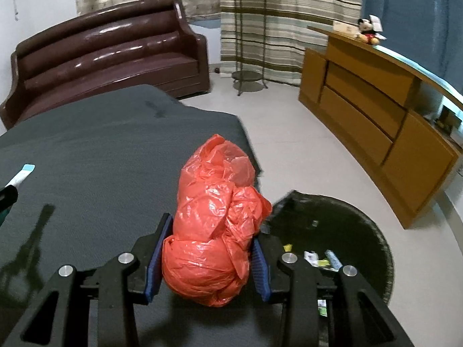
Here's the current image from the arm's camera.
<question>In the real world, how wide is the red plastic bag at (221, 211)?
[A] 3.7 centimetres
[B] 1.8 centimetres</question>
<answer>A</answer>
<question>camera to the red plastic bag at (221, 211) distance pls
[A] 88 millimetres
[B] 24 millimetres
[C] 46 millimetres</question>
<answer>A</answer>
